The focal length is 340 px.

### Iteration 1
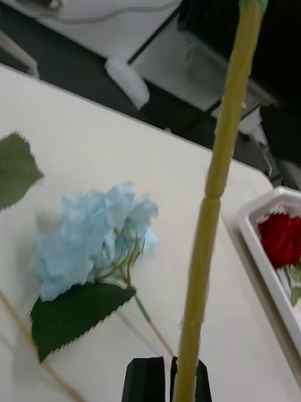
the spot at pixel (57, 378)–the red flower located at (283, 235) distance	19.0 in

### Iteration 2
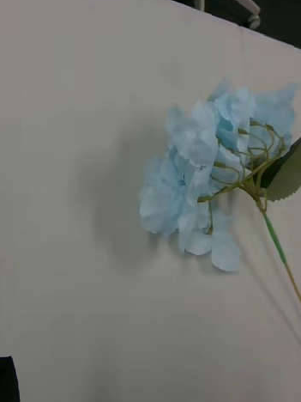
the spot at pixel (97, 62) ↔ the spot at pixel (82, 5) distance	2.6 in
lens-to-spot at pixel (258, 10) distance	59.0 in
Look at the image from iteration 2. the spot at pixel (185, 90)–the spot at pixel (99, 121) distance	4.0 in
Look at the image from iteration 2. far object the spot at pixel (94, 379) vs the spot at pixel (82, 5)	the spot at pixel (82, 5)
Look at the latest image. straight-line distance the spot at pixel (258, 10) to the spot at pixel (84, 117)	61.0 in
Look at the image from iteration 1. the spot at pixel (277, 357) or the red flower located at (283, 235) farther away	the red flower located at (283, 235)
